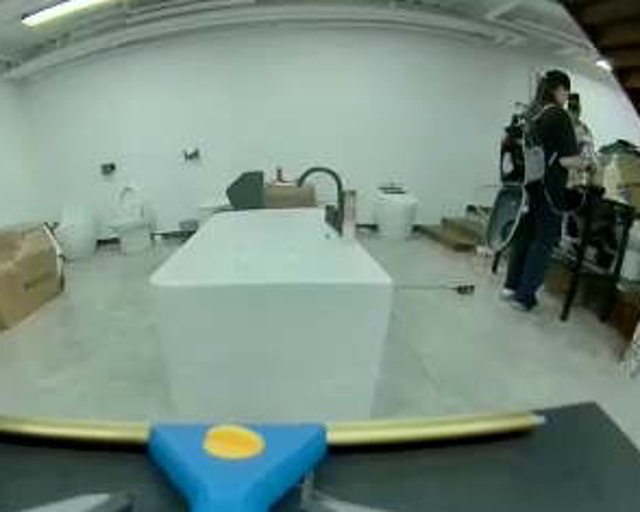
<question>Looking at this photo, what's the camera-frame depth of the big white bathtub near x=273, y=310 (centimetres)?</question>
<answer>96.8 centimetres</answer>
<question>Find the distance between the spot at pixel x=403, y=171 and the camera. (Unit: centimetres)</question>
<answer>446.6 centimetres</answer>
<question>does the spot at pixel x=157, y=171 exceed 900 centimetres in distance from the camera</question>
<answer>no</answer>
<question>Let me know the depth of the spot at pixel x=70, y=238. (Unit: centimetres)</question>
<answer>339.2 centimetres</answer>
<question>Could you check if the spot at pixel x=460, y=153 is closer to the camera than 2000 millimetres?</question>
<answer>no</answer>
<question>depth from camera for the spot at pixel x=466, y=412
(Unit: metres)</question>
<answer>1.310 metres</answer>
